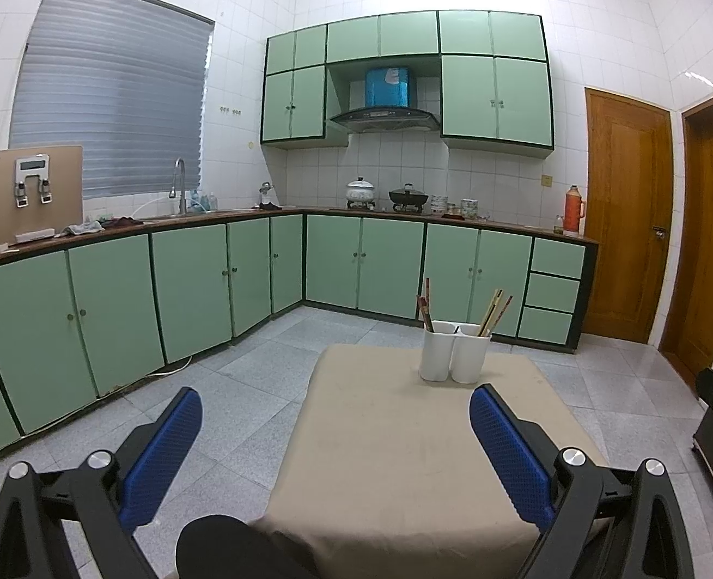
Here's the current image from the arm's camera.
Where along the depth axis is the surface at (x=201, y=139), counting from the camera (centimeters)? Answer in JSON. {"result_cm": 208.1}
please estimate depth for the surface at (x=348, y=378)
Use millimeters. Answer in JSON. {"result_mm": 733}
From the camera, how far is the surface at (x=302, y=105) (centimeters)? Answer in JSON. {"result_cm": 242.0}
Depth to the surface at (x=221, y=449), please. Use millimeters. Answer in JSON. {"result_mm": 1081}
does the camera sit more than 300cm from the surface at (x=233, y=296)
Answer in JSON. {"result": false}
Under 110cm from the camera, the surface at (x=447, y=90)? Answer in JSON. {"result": false}
